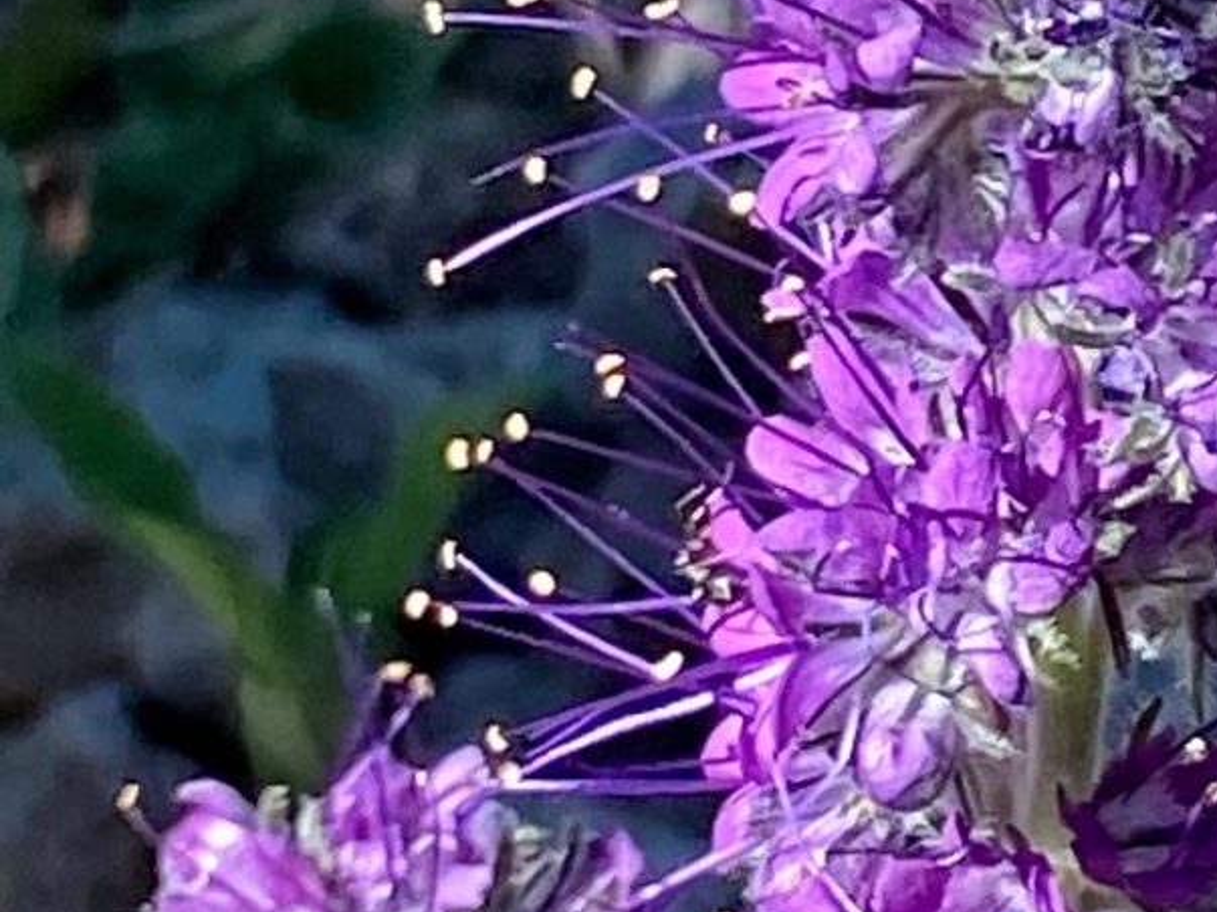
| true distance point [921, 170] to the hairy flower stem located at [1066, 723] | 0.023 m |
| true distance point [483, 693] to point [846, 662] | 0.113 m |
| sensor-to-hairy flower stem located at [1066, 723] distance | 0.232 m |
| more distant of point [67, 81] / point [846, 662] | point [67, 81] |
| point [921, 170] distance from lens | 0.227 m |
